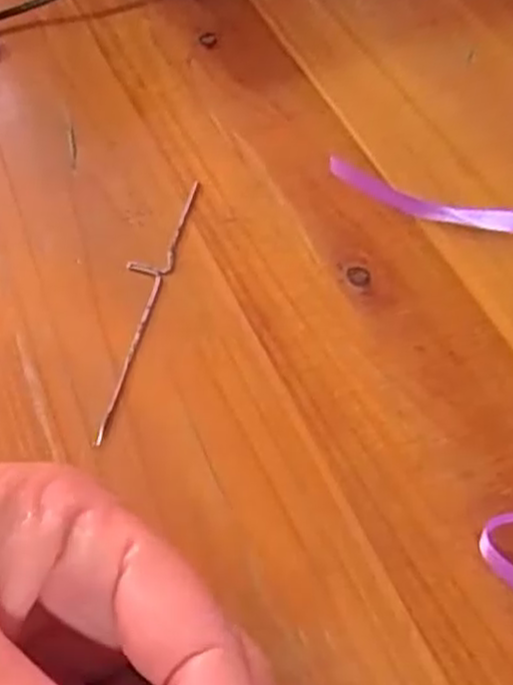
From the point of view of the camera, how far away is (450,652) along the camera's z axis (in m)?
0.23

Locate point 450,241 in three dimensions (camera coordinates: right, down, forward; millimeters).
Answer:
(72, -38, 310)

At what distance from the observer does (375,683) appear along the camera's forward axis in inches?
8.64

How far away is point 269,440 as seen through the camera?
0.26m

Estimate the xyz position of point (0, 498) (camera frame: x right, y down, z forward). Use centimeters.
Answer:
(-5.2, 3.2, 14.3)

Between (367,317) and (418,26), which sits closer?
(367,317)

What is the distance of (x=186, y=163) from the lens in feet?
1.05

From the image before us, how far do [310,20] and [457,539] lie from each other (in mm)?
258

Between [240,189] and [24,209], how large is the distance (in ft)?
0.30

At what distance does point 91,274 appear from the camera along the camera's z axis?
0.28 m

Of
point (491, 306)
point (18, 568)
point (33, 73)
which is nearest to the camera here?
point (18, 568)

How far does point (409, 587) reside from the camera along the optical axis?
0.23 metres

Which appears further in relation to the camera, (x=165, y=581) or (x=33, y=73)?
(x=33, y=73)

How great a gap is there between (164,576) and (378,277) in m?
0.18

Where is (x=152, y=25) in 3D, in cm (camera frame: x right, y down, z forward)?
(-5.4, -15.7, 37.0)

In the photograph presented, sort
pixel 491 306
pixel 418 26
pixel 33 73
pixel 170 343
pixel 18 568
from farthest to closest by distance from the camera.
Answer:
pixel 418 26 > pixel 33 73 > pixel 491 306 > pixel 170 343 > pixel 18 568

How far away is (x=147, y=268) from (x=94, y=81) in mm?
120

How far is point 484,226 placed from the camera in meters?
0.31

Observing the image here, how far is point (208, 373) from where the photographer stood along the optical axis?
0.870 feet

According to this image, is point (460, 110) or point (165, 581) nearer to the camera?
point (165, 581)

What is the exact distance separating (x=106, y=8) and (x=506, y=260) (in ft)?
0.74

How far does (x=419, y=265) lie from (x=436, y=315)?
0.075 feet

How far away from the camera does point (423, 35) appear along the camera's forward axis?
37.8 cm
